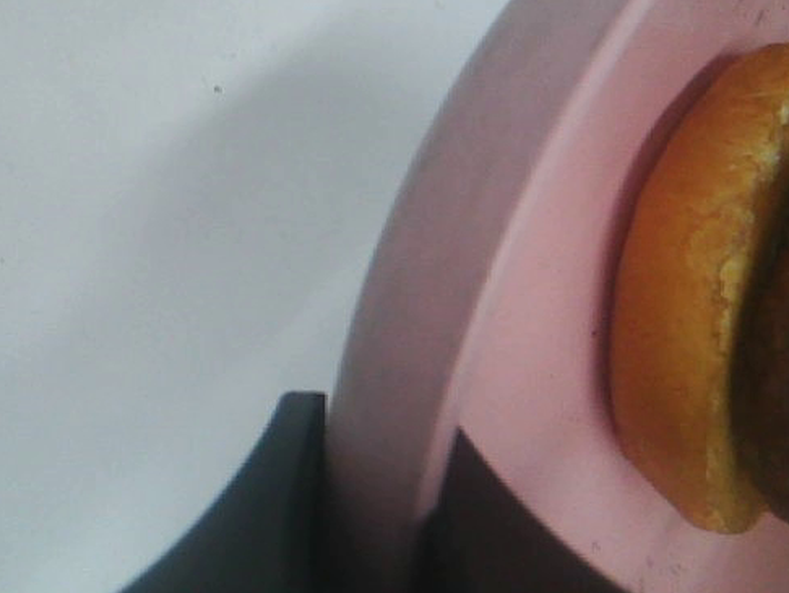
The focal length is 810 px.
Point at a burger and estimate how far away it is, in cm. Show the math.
Position in the image: (713, 302)
Edges: (710, 530), (778, 44)
Size in pixels = sqrt((778 - 710)**2 + (530 - 44)**2) = 491 px
Real size ~ 8.7 cm
Depth = focal length * real size / size in pixels = 810 * 8.7 / 491 = 14.4 cm
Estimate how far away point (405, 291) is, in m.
0.082
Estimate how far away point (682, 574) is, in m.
0.180
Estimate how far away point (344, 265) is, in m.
0.332
